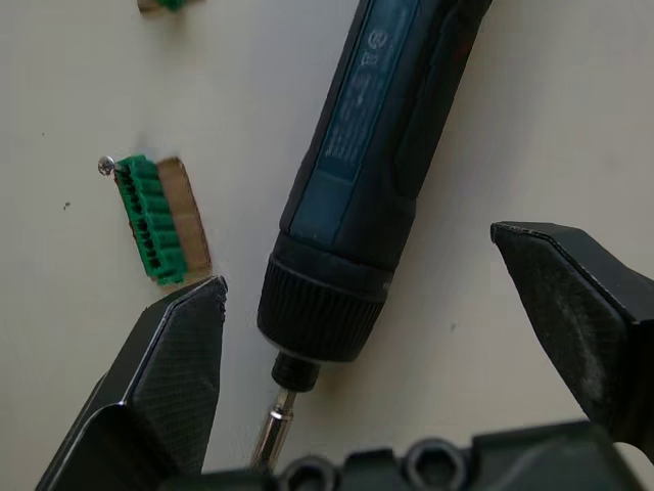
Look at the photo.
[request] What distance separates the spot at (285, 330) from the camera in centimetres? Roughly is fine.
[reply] 11 cm
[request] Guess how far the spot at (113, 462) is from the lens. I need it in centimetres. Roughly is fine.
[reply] 6 cm
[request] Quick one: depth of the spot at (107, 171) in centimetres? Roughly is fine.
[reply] 13 cm
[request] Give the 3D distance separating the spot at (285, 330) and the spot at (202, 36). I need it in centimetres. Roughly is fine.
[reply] 10 cm
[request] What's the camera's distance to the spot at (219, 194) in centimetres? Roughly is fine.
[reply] 14 cm
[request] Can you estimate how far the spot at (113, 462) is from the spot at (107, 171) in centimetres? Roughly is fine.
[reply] 10 cm
